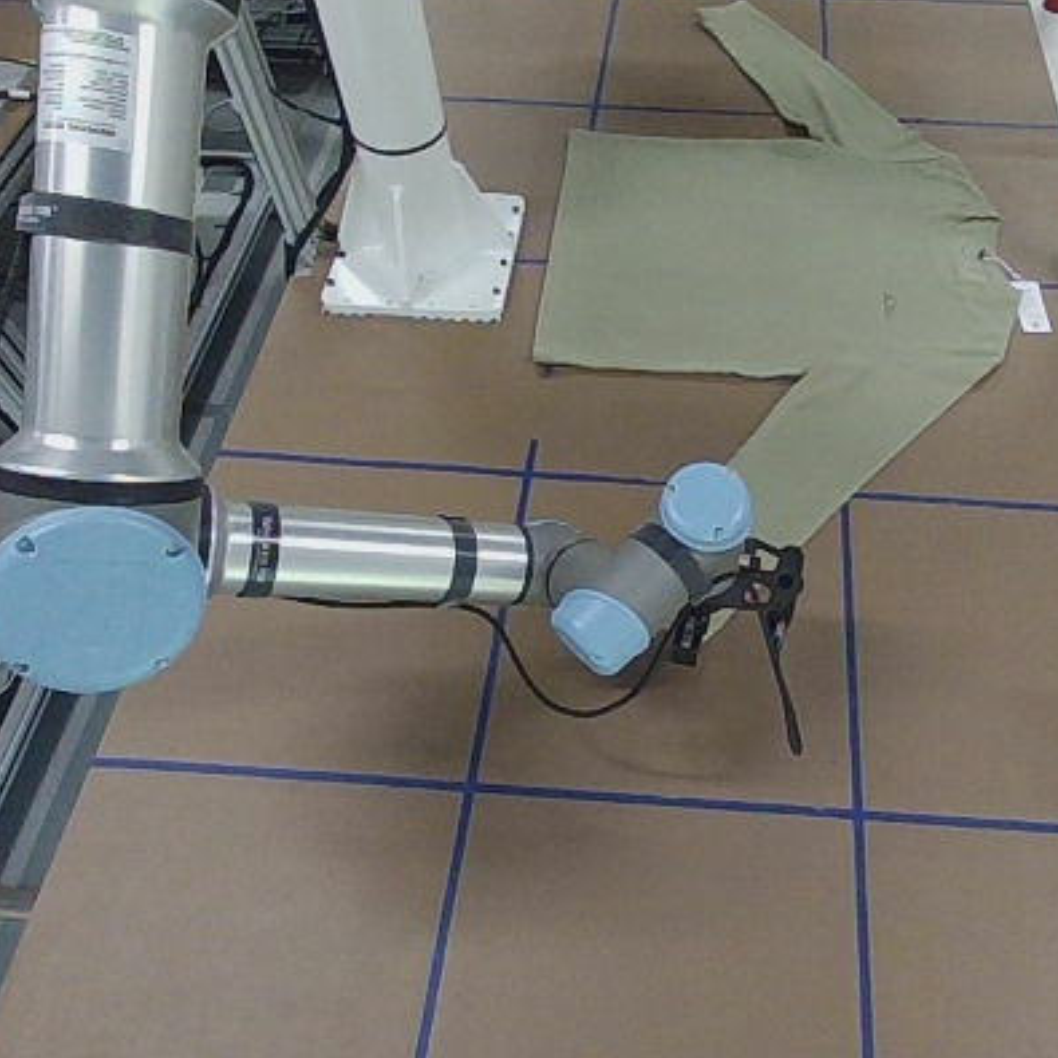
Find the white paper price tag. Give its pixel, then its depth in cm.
(1032, 312), 142.2 cm
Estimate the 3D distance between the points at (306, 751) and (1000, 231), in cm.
122.1
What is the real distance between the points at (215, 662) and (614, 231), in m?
0.840
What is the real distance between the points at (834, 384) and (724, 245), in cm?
31.5
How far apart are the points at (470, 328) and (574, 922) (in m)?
0.815
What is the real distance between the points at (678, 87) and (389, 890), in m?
1.395
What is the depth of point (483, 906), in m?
0.954
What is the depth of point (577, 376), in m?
1.347
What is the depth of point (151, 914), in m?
0.950
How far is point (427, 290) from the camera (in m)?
1.416
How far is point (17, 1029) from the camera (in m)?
0.892
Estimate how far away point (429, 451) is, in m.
1.271
